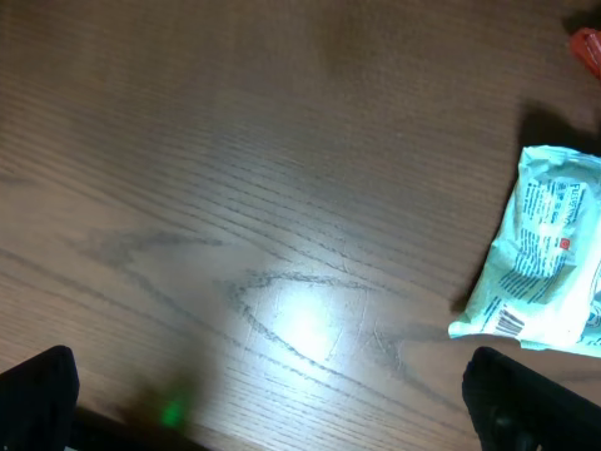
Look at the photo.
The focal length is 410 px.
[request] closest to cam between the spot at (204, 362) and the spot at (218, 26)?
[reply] spot at (218, 26)
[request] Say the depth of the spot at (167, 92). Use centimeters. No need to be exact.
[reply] 25
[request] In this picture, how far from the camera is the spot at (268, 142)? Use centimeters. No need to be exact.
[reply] 25
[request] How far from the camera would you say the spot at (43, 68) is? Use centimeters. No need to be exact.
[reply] 26
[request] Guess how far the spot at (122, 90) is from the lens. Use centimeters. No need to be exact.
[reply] 26
